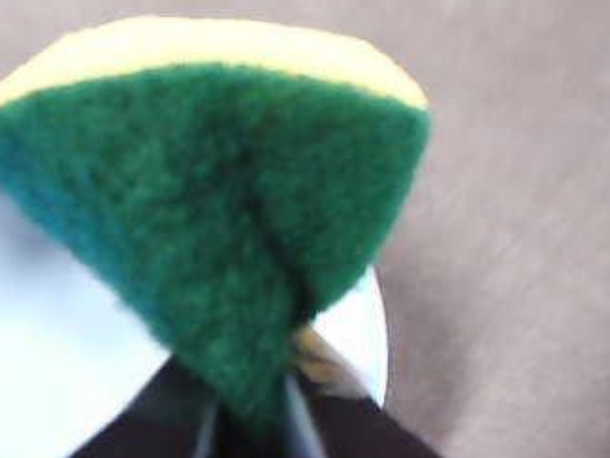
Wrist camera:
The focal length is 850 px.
Say the depth of the plate located at (10, 381). No need to be exact.
395mm
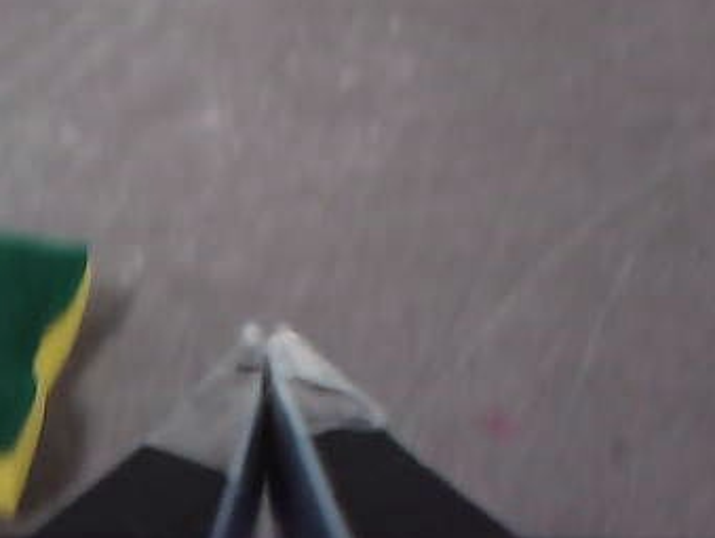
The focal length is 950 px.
Say the depth of the surface at (456, 363). No need to be exact.
354mm
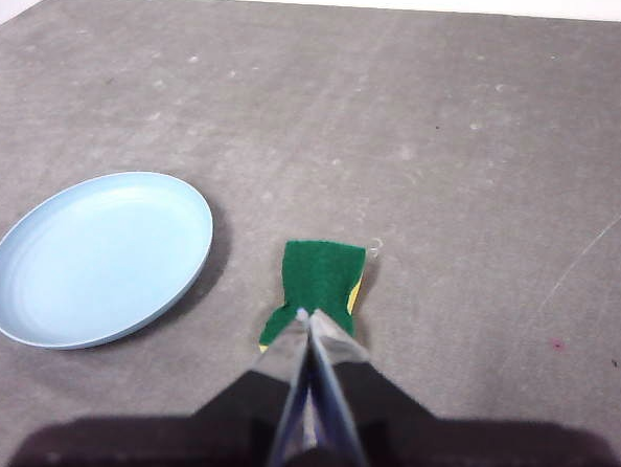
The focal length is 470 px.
Say the depth of the sponge located at (319, 283). No need to be exact.
360mm
